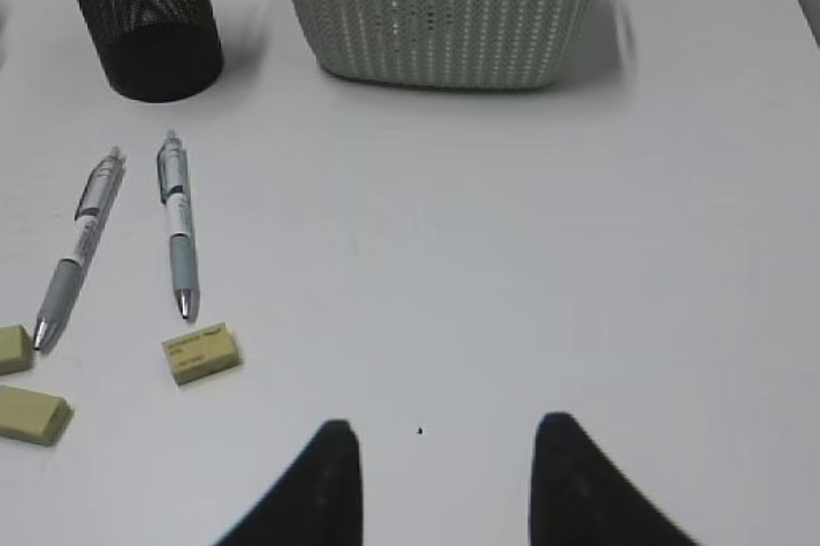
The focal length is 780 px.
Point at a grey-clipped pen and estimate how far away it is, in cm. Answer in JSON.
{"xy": [107, 176], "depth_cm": 45.0}
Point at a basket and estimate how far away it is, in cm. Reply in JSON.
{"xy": [410, 26], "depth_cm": 47.1}
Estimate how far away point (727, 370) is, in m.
0.40
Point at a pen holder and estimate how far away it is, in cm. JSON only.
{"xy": [148, 15], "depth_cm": 45.7}
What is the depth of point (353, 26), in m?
0.48
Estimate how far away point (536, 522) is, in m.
0.12
